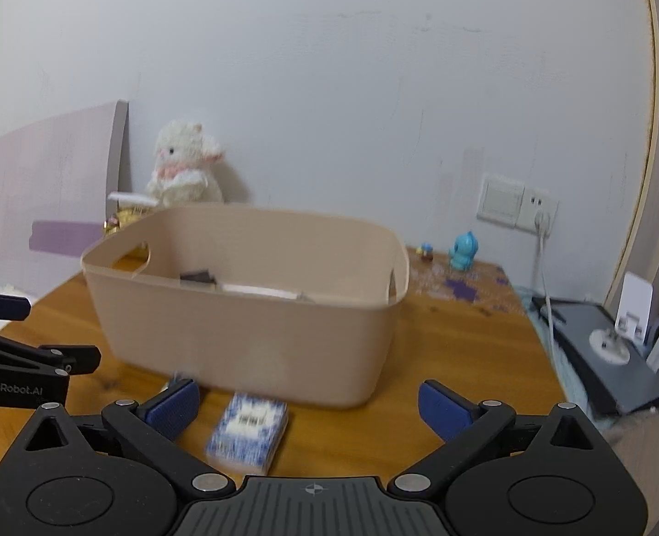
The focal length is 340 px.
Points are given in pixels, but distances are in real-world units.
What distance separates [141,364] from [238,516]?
11.77 inches

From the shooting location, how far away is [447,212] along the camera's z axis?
25.55 inches

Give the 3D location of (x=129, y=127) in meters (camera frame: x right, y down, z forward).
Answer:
(-0.474, -0.353, 0.678)

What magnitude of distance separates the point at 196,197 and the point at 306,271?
0.31 metres

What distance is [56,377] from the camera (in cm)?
11.9

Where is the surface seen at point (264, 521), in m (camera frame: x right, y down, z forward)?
(-0.010, 0.040, 0.043)

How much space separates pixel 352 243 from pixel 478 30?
502 millimetres

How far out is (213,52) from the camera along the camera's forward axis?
58.7cm

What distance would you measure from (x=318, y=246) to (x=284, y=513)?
1.253ft

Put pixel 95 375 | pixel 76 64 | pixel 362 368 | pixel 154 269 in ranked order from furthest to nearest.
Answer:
pixel 76 64 → pixel 154 269 → pixel 95 375 → pixel 362 368

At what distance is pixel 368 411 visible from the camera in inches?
11.50

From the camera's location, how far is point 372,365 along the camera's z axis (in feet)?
0.85

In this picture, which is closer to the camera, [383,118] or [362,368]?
[362,368]

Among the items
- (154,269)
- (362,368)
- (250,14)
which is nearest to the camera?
(362,368)

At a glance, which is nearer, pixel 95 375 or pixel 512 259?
pixel 95 375

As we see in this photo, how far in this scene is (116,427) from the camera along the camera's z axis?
0.07 meters

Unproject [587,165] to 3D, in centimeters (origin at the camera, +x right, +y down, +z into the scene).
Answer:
(53.5, -22.7, 54.1)

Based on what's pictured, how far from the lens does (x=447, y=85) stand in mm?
550

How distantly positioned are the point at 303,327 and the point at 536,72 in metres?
0.66

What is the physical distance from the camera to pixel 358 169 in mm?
648

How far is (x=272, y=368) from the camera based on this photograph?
0.840 ft

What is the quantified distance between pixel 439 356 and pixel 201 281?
0.30m

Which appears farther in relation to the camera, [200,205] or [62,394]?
[200,205]
